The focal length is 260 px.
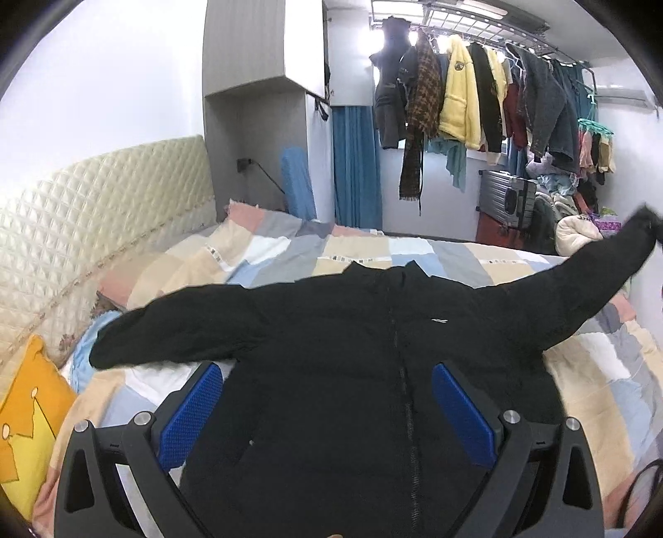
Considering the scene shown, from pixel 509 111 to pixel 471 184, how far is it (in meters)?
0.97

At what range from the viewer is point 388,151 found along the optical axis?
2.01m

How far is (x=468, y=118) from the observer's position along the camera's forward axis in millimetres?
943

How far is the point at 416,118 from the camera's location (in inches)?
38.28

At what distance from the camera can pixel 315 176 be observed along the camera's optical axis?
158.5cm

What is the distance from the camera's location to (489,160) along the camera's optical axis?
105.9 centimetres

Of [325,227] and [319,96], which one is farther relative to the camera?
[319,96]

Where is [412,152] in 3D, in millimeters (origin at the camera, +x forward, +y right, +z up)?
(1296, 495, 809)

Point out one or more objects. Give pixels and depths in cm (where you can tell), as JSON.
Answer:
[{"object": "bed", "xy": [596, 397]}, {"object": "jacket", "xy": [343, 364], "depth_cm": 41.1}]

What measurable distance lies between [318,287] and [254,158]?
126.1 cm

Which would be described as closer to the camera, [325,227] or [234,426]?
[234,426]

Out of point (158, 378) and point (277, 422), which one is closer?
point (277, 422)

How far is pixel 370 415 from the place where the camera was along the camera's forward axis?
0.32 m

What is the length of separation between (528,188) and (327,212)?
1.67 m

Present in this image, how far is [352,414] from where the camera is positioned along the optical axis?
0.33 metres

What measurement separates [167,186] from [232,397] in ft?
3.07

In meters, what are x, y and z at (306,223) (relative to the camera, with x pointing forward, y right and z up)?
(1.118, -0.098, 0.294)

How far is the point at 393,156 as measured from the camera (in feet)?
6.67
